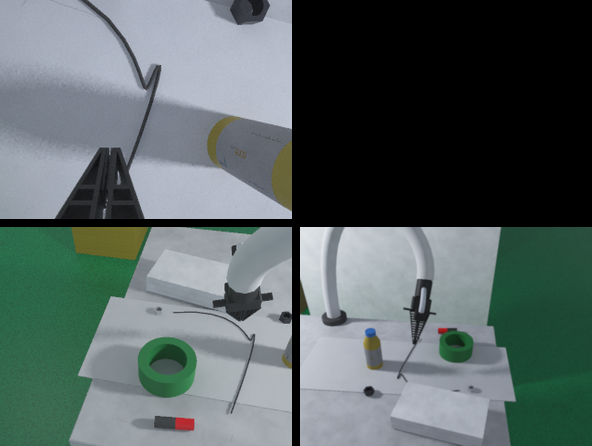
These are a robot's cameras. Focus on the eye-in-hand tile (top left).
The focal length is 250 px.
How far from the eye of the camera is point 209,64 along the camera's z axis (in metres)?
0.224

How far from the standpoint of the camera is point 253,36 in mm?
232

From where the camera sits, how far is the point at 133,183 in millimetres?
217

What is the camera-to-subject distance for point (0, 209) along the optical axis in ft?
0.624

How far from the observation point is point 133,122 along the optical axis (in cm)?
21.1

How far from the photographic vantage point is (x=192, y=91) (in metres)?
0.222

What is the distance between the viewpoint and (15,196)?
0.192m

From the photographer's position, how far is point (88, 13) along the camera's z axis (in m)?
0.191

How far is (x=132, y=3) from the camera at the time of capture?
0.199 meters
